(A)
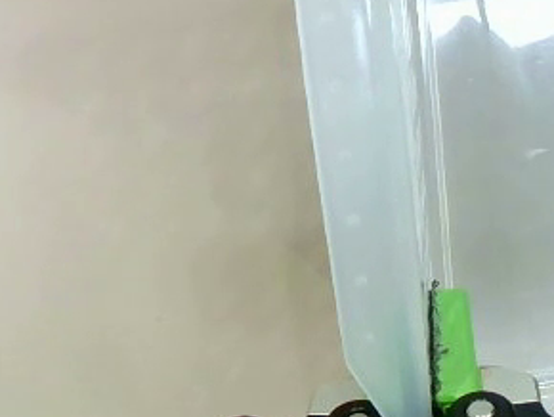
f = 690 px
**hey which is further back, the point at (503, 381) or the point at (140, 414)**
the point at (140, 414)

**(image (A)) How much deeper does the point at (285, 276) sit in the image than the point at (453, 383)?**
by 8 centimeters

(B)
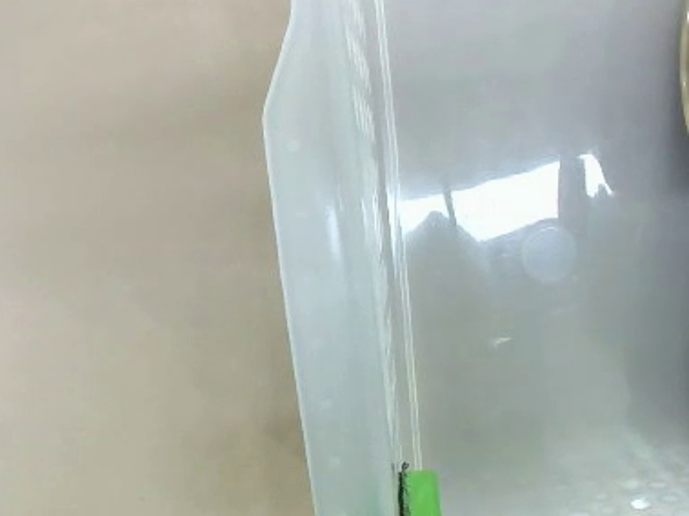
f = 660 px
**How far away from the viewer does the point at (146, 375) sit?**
Around 19 centimeters.

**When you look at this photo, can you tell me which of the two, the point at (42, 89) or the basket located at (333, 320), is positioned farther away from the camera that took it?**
I'd go with the point at (42, 89).

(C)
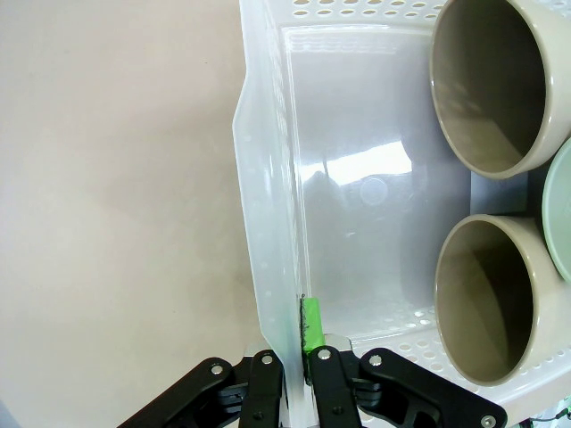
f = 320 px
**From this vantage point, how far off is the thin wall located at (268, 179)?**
Approximately 10 centimeters.

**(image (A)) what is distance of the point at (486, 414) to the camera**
10 centimeters from the camera.

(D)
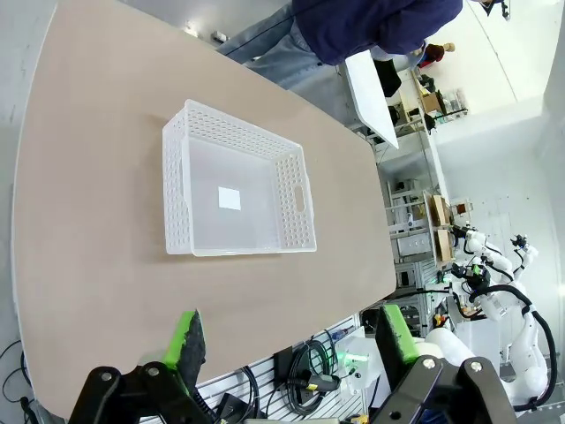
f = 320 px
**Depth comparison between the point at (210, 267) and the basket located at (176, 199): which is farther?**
My answer is the point at (210, 267).

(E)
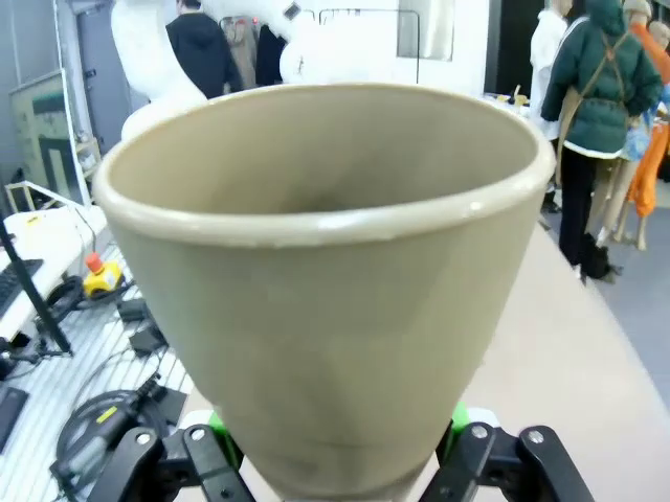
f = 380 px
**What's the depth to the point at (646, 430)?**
About 33 centimeters.

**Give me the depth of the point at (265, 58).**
Roughly 331 centimeters.

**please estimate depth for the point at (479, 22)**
The depth is 316 centimeters.

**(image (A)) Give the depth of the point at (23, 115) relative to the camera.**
The point at (23, 115) sits about 20 centimeters away.

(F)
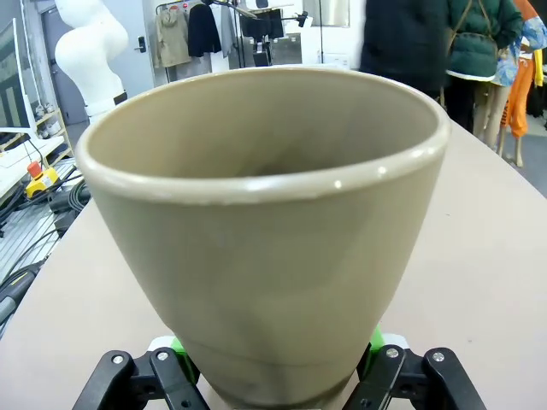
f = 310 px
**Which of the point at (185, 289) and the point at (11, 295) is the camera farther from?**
I'd go with the point at (11, 295).

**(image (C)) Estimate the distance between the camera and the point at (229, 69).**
I'd estimate 16 centimeters.

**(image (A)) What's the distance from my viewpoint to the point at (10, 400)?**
It's roughly 24 centimeters from the lens.

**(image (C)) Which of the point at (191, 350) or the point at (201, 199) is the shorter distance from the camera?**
The point at (201, 199) is nearer the lens.

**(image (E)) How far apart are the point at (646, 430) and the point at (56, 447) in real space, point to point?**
roughly 87 centimeters

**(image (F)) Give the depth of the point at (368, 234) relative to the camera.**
It's 5 centimeters away.

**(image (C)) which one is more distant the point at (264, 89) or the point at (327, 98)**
It would be the point at (327, 98).

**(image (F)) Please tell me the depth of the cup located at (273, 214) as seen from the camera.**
5 centimeters.

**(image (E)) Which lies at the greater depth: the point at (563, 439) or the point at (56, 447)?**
I'd go with the point at (56, 447).

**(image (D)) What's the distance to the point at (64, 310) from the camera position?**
Somewhere near 29 centimeters.

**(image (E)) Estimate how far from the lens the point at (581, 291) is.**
54 centimeters or so.

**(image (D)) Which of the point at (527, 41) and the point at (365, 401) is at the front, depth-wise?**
That's the point at (365, 401).

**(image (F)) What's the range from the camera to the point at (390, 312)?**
The depth is 20 centimeters.

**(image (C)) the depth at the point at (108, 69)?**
Estimated at 16 centimeters.

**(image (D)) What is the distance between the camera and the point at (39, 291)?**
About 27 centimeters from the camera.

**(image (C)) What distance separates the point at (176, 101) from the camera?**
Looks like 16 centimeters.

